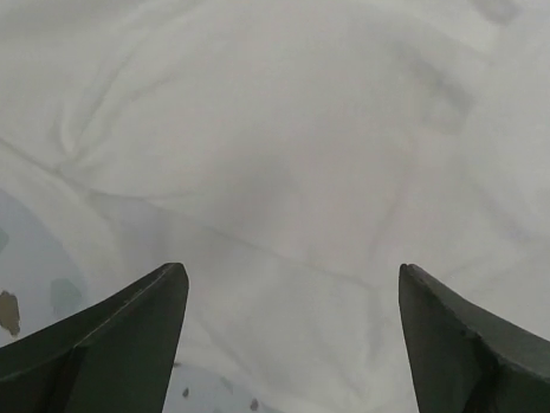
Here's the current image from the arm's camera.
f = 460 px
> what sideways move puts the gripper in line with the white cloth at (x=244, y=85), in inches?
left: 1.2 in
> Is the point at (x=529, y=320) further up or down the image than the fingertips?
down
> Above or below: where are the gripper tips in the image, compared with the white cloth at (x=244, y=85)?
below
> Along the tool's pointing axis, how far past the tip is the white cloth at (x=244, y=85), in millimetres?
130 mm
